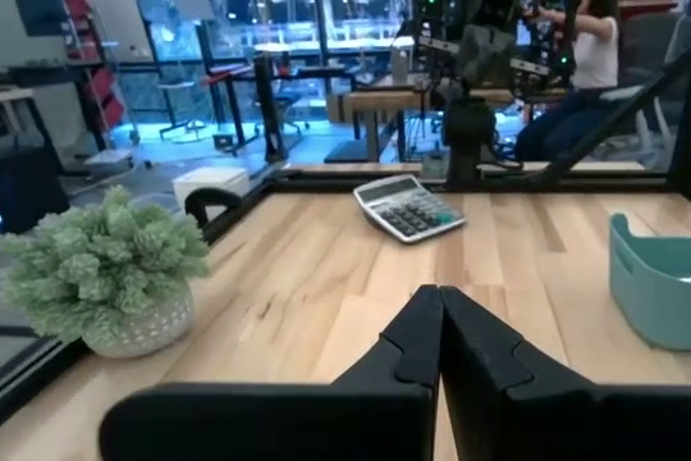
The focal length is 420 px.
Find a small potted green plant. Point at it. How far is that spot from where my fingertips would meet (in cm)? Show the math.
Where the fingertips would meet: pixel (441, 307), depth ≈ 11.0 cm
Small potted green plant: pixel (108, 258), depth ≈ 34.4 cm
Ahead = object depth − fingertip depth = 34.4 − 11.0 = 23.4 cm
Right of the fingertips ≈ -25.7 cm
Down from the fingertips ≈ 0.0 cm
Total distance = √(ahead² + right² + down²) = √(23.4² + (-25.7)² + 0.0²) = 34.8 cm
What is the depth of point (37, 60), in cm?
334.2
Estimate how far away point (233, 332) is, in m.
0.418
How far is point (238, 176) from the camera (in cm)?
279.3
